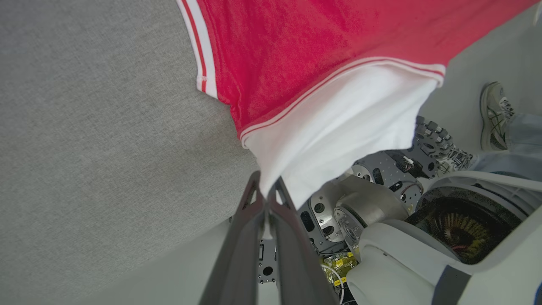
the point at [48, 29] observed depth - 6.0 in.
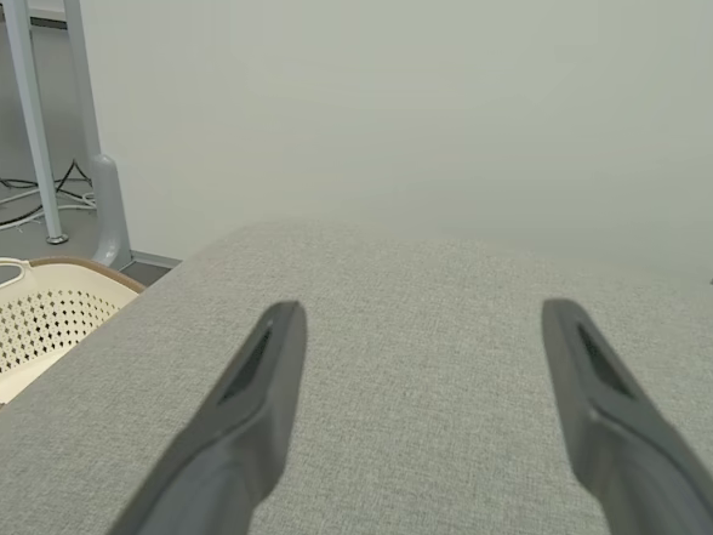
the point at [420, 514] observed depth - 10.2 in.
